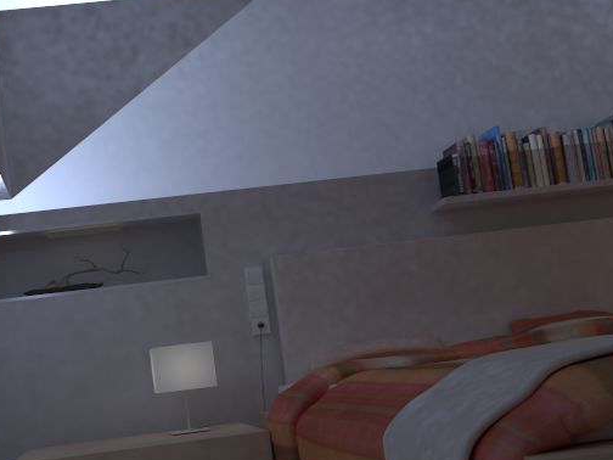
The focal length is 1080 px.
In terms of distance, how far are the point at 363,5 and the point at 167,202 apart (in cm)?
126

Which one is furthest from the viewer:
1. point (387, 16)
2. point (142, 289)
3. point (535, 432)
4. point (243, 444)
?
point (387, 16)

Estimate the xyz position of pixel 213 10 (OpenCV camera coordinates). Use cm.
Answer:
(-41, -97, 476)

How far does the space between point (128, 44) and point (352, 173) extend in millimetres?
1129

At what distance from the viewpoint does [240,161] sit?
4.68 meters

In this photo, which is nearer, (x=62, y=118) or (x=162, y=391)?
(x=162, y=391)

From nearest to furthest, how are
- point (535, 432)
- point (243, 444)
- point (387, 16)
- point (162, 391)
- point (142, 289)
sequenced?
1. point (535, 432)
2. point (243, 444)
3. point (162, 391)
4. point (142, 289)
5. point (387, 16)

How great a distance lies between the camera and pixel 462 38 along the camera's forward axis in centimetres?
496

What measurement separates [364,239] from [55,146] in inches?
54.8

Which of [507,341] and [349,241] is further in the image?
[349,241]

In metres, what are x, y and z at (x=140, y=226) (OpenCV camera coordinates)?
(-0.75, -0.01, 4.86)

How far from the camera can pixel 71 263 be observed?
4.78 m

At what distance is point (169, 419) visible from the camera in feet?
14.7

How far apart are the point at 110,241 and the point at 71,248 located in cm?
18

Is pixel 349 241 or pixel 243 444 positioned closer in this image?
pixel 243 444

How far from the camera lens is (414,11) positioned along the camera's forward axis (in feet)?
16.2

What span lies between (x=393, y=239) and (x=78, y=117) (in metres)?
1.46

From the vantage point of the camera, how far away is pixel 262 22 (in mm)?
4796

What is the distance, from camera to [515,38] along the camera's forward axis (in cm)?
500

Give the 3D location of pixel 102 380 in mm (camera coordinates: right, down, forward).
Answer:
(-849, 628, 4438)

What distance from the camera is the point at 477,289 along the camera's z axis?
4693mm

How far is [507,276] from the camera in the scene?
4.73m

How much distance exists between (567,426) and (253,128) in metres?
3.17
